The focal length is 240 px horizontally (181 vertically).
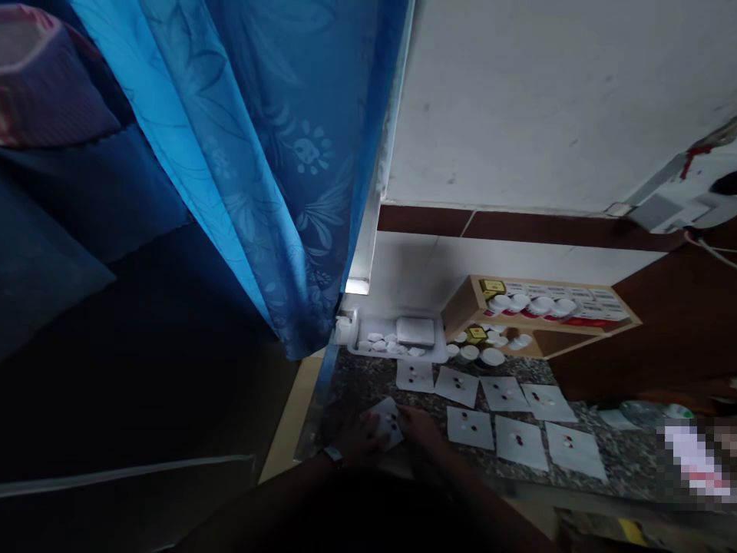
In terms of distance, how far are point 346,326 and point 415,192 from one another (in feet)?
1.724

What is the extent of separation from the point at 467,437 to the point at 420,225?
2.068 feet

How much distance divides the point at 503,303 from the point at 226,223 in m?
0.579

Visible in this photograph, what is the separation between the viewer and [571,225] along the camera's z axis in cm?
44.5

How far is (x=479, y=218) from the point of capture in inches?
17.61

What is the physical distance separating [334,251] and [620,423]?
31.61 inches

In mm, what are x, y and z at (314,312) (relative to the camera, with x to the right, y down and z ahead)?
(-175, 153, 773)

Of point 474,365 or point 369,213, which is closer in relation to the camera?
point 369,213

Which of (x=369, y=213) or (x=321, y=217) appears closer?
(x=321, y=217)

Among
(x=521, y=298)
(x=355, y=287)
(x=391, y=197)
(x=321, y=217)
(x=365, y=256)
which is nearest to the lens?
(x=321, y=217)

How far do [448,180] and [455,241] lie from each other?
0.163 meters

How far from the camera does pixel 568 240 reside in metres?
0.474

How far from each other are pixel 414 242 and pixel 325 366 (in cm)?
50.7

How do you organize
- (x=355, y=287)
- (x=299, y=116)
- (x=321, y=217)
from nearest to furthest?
(x=299, y=116), (x=321, y=217), (x=355, y=287)

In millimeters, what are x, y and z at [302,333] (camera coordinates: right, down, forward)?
(-221, 250, 793)

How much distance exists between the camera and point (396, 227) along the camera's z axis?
47.3cm

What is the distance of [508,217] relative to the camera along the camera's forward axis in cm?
44.2

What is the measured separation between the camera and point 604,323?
1.852 feet

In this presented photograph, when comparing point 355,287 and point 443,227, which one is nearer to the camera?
point 443,227

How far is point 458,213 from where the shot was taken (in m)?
0.442

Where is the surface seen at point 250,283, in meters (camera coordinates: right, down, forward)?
(-0.298, 0.023, 0.589)

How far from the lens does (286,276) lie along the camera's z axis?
0.524 metres

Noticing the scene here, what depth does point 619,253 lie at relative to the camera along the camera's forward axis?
50.0cm
